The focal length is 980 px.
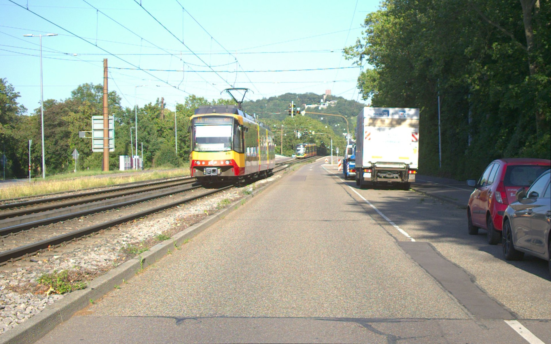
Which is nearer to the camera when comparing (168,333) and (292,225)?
(168,333)

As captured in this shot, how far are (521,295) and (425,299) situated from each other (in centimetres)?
131

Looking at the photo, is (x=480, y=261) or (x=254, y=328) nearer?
(x=254, y=328)

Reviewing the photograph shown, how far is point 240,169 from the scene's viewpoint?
44903 millimetres

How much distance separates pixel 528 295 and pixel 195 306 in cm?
384

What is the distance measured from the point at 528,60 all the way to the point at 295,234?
2283 cm

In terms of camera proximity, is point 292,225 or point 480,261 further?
point 292,225

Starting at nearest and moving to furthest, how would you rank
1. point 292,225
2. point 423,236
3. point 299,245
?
point 299,245, point 423,236, point 292,225

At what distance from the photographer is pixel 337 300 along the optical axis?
10316 mm

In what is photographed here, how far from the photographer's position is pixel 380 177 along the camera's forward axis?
149 feet

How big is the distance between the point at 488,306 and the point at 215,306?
2.76 meters

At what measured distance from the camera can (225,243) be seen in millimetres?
16848

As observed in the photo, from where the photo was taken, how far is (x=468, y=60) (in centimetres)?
4439

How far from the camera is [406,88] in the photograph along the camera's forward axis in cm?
7170

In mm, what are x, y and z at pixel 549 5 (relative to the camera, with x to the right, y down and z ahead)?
(11011, -6459, 39224)

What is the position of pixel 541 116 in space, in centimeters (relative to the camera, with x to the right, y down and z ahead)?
(1105, -213, 4057)

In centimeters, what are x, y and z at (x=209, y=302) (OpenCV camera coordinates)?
(-66, 138, 1012)

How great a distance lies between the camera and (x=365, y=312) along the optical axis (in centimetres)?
960

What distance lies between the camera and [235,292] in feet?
35.8

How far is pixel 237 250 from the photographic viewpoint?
15752 millimetres

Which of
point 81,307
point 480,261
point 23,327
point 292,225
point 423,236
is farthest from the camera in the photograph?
point 292,225

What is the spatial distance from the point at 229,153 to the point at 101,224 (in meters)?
23.4

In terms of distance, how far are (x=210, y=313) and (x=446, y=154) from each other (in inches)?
2456
